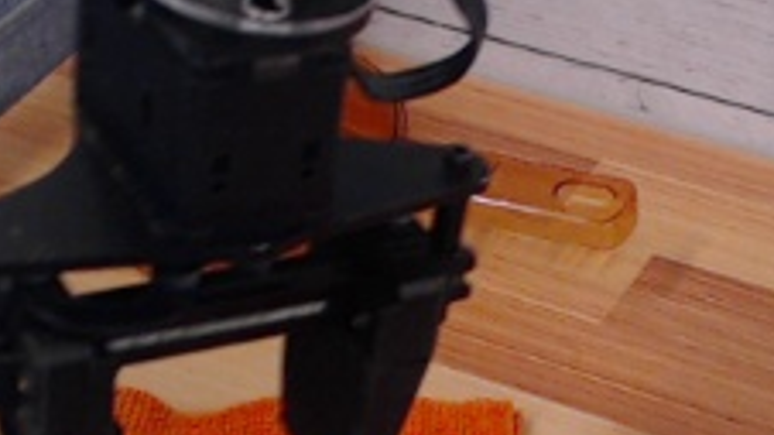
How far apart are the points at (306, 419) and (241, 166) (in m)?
0.081
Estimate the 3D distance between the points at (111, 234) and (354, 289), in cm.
5.3
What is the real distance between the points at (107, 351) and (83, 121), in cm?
4.7
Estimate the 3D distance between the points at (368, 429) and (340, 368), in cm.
1.3
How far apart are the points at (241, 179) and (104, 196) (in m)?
0.025
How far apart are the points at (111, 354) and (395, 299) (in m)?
0.054
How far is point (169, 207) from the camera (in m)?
0.343
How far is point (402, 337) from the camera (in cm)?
38.1
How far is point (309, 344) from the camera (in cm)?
40.2
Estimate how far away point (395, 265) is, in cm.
37.6
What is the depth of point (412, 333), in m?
0.382
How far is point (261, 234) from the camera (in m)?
0.349
